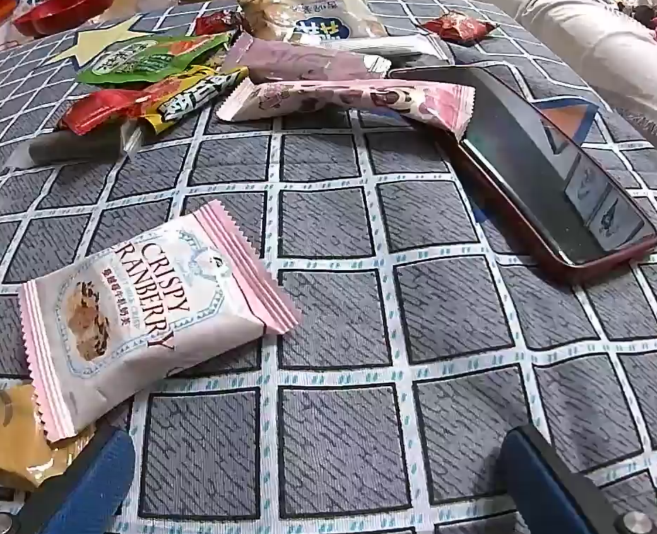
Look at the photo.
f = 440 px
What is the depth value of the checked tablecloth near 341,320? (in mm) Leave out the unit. 131
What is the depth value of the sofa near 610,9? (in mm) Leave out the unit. 884
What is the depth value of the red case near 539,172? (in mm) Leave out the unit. 175
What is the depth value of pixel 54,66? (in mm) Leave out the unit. 296
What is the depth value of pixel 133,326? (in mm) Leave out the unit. 111
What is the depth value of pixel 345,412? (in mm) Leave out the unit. 112
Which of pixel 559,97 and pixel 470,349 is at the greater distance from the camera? pixel 559,97
